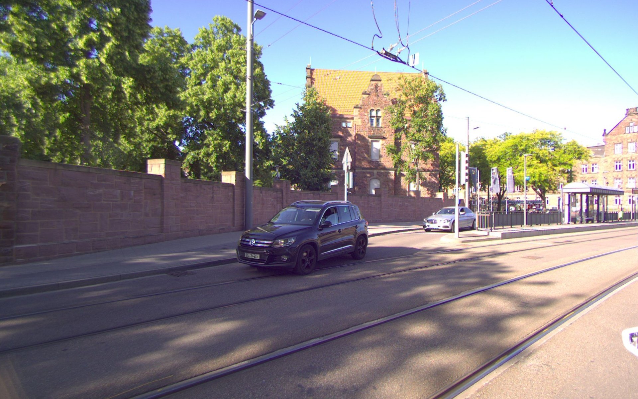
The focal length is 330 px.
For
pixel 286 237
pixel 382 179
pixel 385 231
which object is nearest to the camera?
pixel 286 237

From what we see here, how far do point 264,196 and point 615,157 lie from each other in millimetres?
91374

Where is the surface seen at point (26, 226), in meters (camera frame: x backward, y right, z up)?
(-7.55, -6.81, -0.55)

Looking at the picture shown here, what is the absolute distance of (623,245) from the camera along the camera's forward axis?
41.3ft

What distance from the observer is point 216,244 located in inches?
414

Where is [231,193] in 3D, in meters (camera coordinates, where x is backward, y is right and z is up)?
(-14.92, -4.12, 0.36)

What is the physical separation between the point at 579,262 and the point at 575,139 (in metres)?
48.9

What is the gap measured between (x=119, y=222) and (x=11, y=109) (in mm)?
7966

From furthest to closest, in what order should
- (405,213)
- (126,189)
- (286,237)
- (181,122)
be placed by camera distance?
(181,122) > (405,213) > (126,189) > (286,237)

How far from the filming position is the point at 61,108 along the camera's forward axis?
50.3 ft

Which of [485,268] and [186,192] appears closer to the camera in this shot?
[485,268]

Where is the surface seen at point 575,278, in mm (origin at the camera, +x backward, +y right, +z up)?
(-6824, 5303, -1523)

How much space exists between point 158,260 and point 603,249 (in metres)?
14.3

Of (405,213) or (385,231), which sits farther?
(405,213)

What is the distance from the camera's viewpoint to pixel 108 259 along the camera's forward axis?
25.6 ft

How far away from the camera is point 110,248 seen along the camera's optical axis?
9.18 metres

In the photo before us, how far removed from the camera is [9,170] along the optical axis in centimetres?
727

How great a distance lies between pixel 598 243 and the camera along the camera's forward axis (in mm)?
13102

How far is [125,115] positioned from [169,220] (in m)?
10.1

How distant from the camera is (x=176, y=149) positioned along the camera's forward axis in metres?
35.6

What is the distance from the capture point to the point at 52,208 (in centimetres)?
808

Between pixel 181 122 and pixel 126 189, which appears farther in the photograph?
pixel 181 122

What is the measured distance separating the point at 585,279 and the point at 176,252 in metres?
9.72
